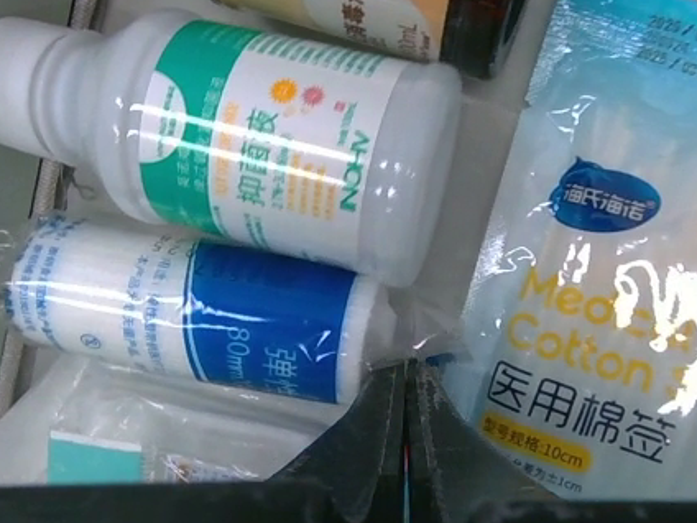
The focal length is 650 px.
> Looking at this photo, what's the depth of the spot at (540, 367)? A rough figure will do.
142 mm
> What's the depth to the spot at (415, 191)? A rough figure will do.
117 mm
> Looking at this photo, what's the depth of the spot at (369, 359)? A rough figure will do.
133 mm
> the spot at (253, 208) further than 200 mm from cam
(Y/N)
N
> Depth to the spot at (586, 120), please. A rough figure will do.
140 mm
